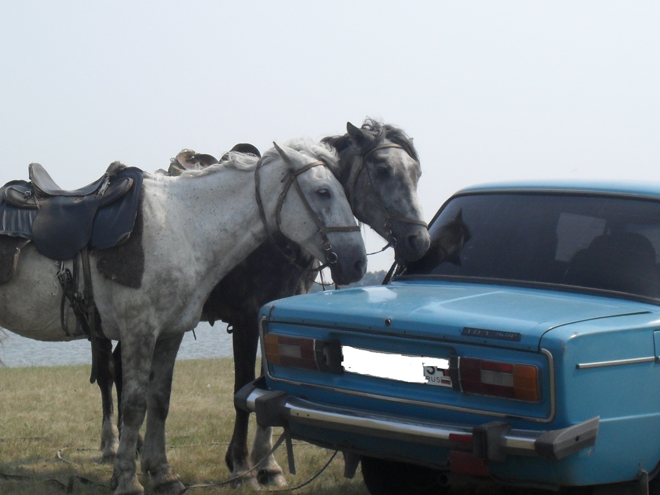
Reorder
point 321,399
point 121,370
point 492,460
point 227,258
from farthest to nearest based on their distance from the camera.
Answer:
point 121,370
point 227,258
point 321,399
point 492,460

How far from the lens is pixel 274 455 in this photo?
680 centimetres

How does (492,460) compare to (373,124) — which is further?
(373,124)

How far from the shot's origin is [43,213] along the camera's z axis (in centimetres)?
576

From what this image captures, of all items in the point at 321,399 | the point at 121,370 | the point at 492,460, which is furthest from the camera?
the point at 121,370

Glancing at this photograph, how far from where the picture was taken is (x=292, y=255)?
6023 mm

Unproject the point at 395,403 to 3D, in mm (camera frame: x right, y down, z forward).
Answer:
(290, 690, 3908)

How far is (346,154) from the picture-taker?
241 inches

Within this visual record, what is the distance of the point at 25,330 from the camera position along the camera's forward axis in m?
6.01

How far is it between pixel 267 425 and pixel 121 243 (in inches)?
72.0

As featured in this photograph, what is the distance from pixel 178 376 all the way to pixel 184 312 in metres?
8.34

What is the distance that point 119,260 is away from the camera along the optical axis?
553 centimetres

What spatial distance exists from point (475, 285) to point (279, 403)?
3.95ft

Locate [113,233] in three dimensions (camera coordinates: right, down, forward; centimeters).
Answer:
(-137, -9, 550)

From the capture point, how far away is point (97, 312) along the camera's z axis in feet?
18.7

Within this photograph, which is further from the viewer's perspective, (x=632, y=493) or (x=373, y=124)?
(x=373, y=124)

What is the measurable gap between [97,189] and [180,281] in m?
0.90

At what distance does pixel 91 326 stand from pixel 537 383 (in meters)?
3.27

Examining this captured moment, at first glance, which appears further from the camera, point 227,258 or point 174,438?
point 174,438

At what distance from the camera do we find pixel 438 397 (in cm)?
379

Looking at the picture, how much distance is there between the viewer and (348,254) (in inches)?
214

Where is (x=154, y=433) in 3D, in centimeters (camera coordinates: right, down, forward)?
(-120, 128, 597)

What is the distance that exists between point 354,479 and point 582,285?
2431mm
